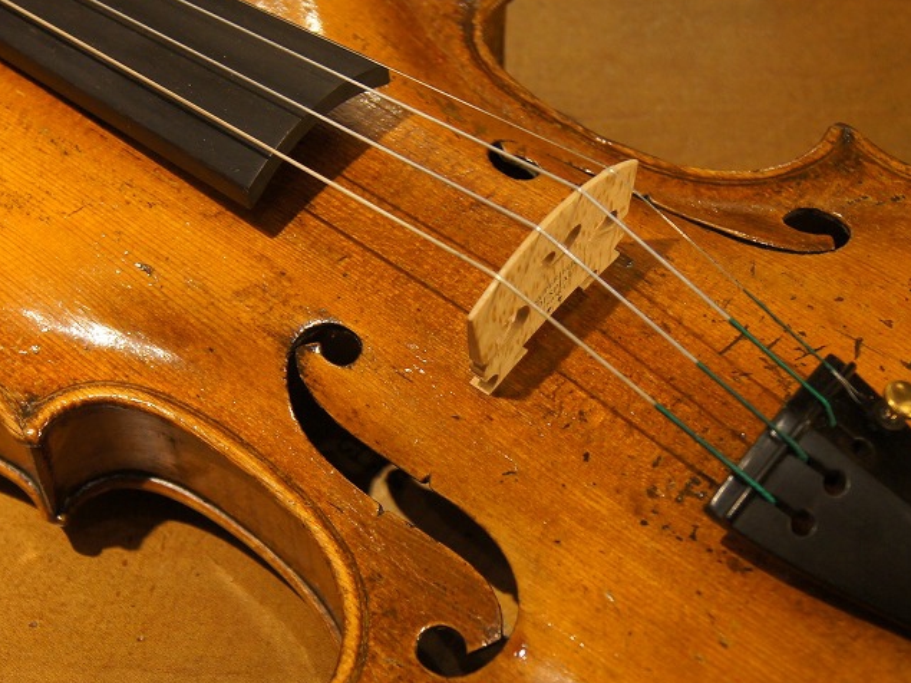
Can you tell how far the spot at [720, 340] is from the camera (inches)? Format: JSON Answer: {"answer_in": 11.5}
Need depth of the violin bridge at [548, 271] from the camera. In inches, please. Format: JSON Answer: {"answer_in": 11.4}
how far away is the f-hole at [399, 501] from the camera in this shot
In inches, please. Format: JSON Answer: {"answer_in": 12.4}
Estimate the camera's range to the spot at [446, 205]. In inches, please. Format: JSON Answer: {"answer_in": 12.2}
